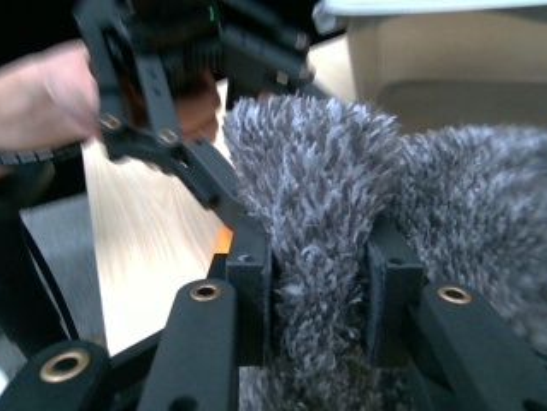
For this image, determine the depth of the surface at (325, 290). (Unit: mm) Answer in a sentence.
The camera is separated from the surface at (325, 290) by 75mm.
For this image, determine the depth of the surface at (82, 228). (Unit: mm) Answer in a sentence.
The camera is separated from the surface at (82, 228) by 1410mm.
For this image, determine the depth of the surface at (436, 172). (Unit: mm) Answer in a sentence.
The camera is separated from the surface at (436, 172) by 91mm.
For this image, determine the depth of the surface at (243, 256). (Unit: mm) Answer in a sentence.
The camera is separated from the surface at (243, 256) by 73mm.
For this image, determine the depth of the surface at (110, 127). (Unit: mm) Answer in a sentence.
The camera is separated from the surface at (110, 127) by 146mm.
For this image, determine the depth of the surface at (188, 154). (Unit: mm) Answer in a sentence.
The camera is separated from the surface at (188, 154) by 149mm.
